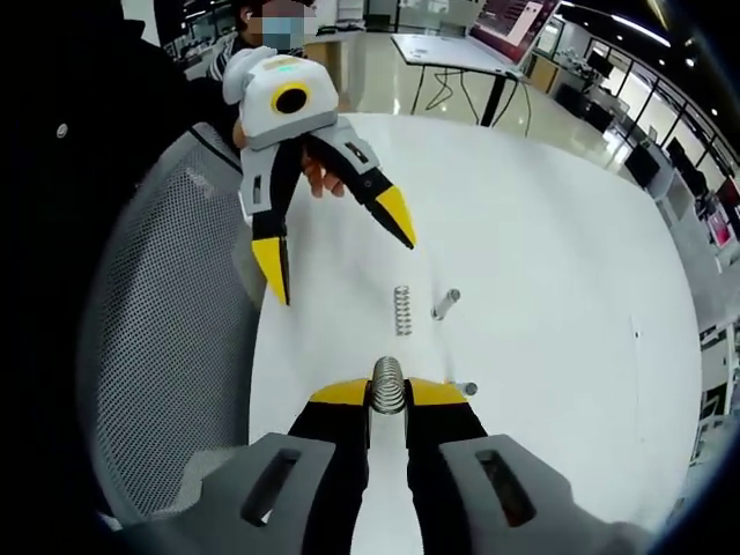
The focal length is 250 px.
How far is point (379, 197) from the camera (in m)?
0.183
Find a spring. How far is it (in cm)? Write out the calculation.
Position in the image: (401, 294)
Opposite edges: (402, 286), (402, 334)
Apparent size = 334 - 286 = 48 px
True size ≈ 5.3 cm
Distance from the camera = focal length × true size / apparent size = 250 × 5.3 / 48 = 27.6 cm
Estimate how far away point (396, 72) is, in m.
2.267
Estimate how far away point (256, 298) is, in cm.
27.6
